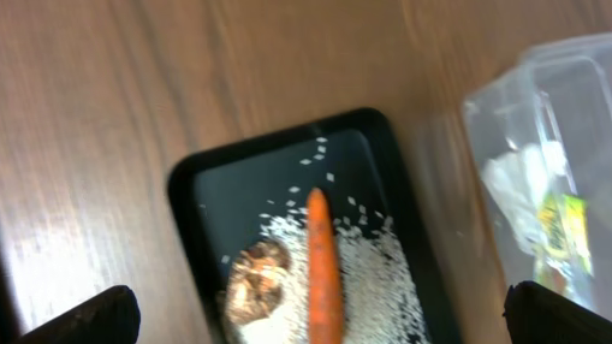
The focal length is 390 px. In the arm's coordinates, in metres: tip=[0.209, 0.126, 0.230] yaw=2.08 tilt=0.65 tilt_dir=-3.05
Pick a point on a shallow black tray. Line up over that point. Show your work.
Shallow black tray: pixel (226, 179)
Going straight down, the gripper lands at: (235, 242)
Offset right in the image ≈ -0.009 m
Offset up in the image ≈ 0.052 m
Image right, in the arm's axes = (cos(yaw), sin(yaw)) = (cos(2.08), sin(2.08)) = (-0.487, 0.873)
Image up, in the arm's axes = (-sin(yaw), cos(yaw)) = (-0.873, -0.487)
Move = offset right * image right + offset up * image up = -0.009 * (-0.487, 0.873) + 0.052 * (-0.873, -0.487) = (-0.041, -0.033) m
Target = tip + move = (0.209, 0.126) + (-0.041, -0.033) = (0.168, 0.093) m
Length of the move = sqrt((-0.041)^2 + (-0.033)^2) = 0.053 m
Lined up before the move (within 0.02 m)? 0.053 >= 0.02, so no
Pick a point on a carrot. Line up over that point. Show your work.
Carrot: pixel (325, 300)
Going straight down, the gripper lands at: (235, 242)
Offset right in the image ≈ 0.070 m
Offset up in the image ≈ -0.043 m
Image right, in the arm's axes = (cos(yaw), sin(yaw)) = (cos(2.08), sin(2.08)) = (-0.487, 0.873)
Image up, in the arm's axes = (-sin(yaw), cos(yaw)) = (-0.873, -0.487)
Move = offset right * image right + offset up * image up = 0.070 * (-0.487, 0.873) + (-0.043) * (-0.873, -0.487) = (0.003, 0.082) m
Target = tip + move = (0.209, 0.126) + (0.003, 0.082) = (0.212, 0.208) m
Length of the move = sqrt(0.003^2 + 0.082^2) = 0.082 m
Lined up before the move (within 0.02 m)? 0.082 >= 0.02, so no
